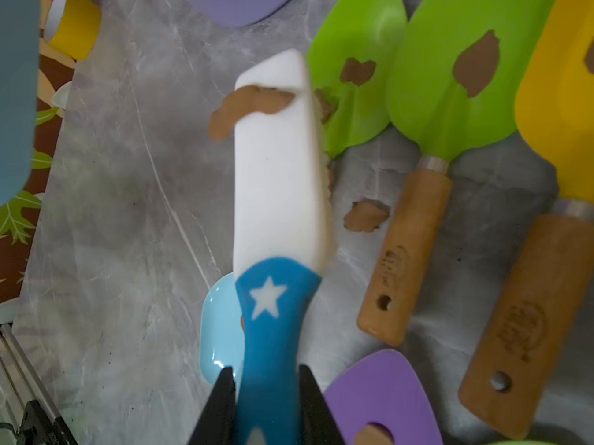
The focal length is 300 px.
the white brush at [280, 171] depth value - 0.106 metres
depth at pixel [9, 11] - 0.082 metres
pixel [179, 256] camera depth - 0.265 metres
nearer item, pixel [62, 271] vs pixel [456, 253] - pixel [456, 253]
farthest of pixel [575, 39] and pixel [190, 142] - pixel [190, 142]
pixel [0, 109] depth (from camera) - 0.083 metres
